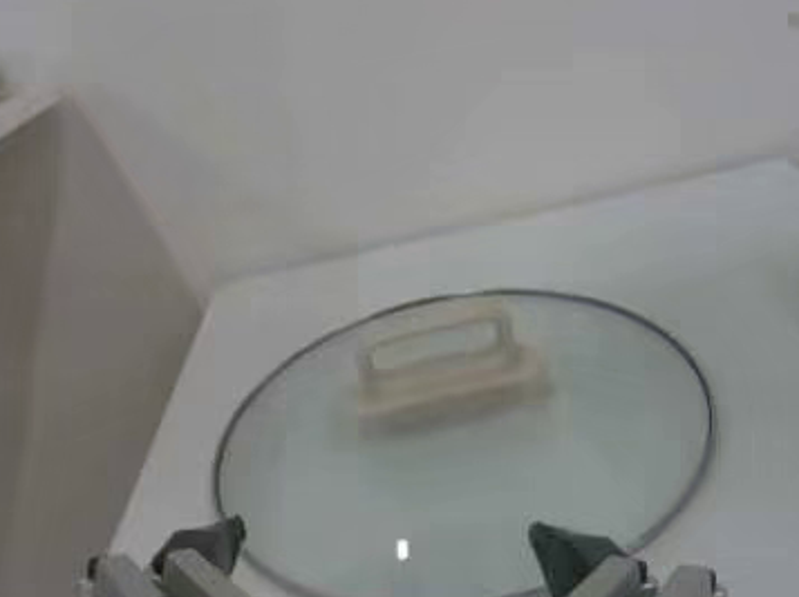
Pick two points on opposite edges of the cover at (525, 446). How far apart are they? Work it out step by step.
Physical size ~ 28.2 cm
Opposite edges: (220, 446), (712, 446)
Size in pixels = 712 - 220 = 492 px
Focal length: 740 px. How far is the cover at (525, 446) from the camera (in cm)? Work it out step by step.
Distance from the camera = focal length * physical size / size in pixels = 740 * 28.2 / 492 = 42.4 cm
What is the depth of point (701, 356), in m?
0.424
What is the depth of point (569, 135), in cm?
60.6
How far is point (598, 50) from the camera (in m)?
0.571
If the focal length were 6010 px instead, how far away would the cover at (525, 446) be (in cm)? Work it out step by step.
Distance from the camera = focal length * physical size / size in pixels = 6010 * 28.2 / 492 = 344.5 cm
